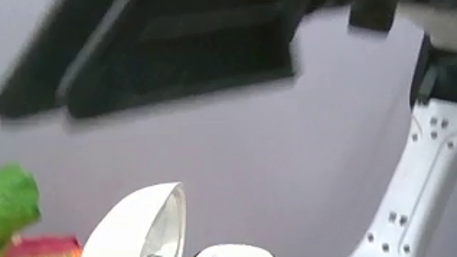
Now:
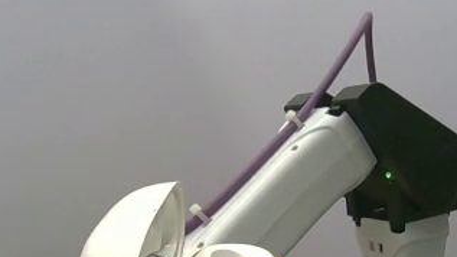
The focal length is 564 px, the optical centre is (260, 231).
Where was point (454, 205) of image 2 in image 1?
moved
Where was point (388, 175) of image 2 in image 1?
moved
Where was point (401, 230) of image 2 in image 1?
moved
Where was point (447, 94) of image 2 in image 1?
out of view
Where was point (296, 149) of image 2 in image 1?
moved
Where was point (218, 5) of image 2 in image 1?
out of view
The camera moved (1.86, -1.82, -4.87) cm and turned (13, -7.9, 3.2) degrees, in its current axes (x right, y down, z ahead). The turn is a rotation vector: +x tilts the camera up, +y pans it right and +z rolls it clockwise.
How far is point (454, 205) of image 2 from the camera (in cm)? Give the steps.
Match in image 1: it moved, so can't triangulate
Depth by eye ≈ 42.6 cm
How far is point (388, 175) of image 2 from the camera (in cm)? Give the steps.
Match in image 1: it moved, so can't triangulate
Depth by eye ≈ 40.7 cm
